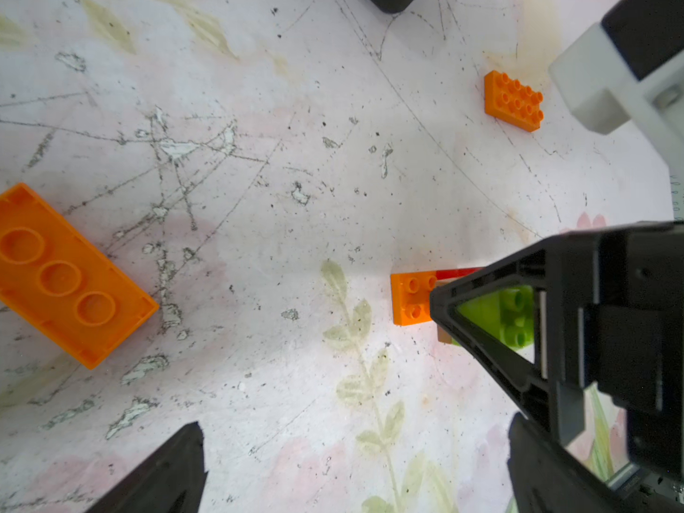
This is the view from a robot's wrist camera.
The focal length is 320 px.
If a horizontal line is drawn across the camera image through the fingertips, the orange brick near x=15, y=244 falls above it.
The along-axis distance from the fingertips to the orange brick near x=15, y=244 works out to 4 cm.
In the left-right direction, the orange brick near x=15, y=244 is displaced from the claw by 13 cm to the left.
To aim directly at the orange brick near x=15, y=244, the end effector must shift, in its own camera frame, up.
